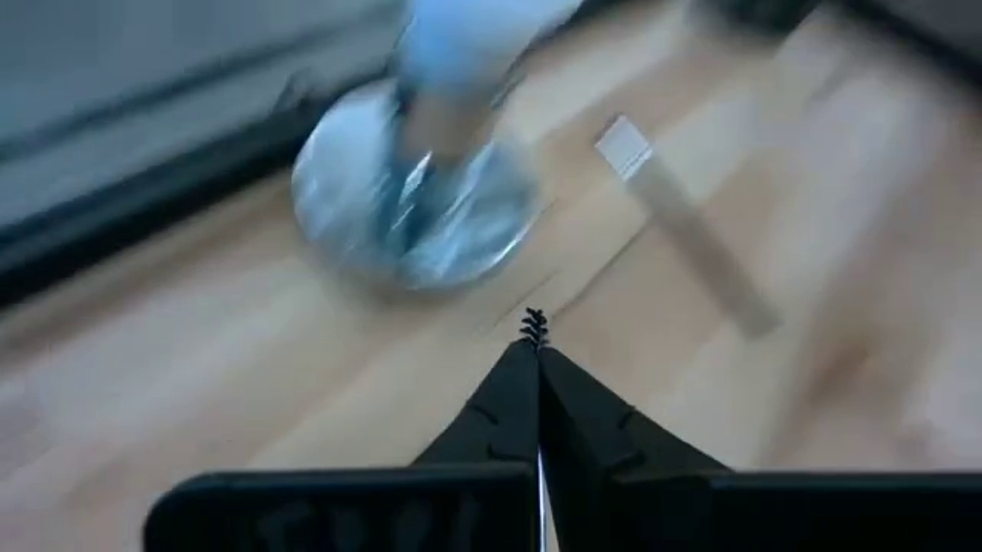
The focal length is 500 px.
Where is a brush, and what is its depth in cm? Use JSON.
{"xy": [691, 230], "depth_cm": 27.0}
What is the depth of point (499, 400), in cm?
7.7
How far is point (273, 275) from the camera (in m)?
0.211
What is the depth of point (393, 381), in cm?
19.7
